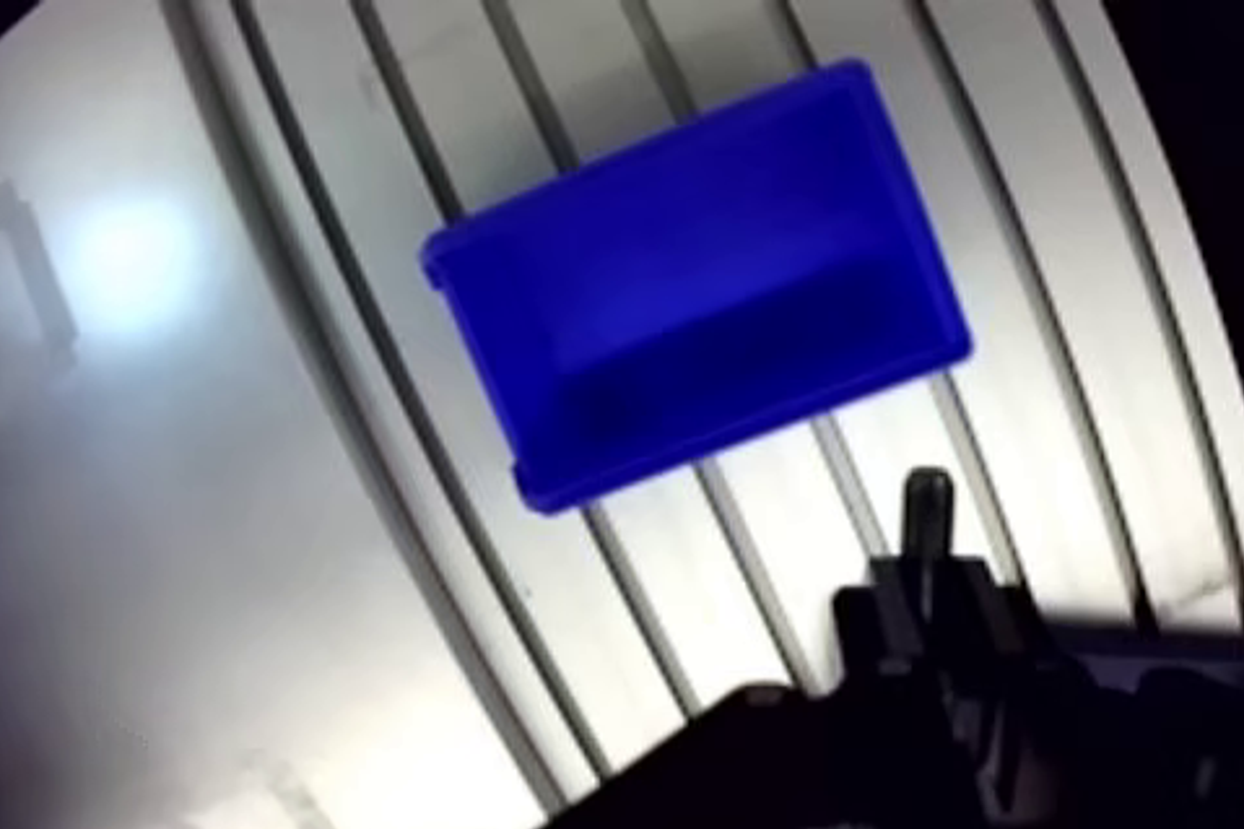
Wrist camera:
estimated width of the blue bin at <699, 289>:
10.0 cm.
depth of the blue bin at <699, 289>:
37.8 cm.
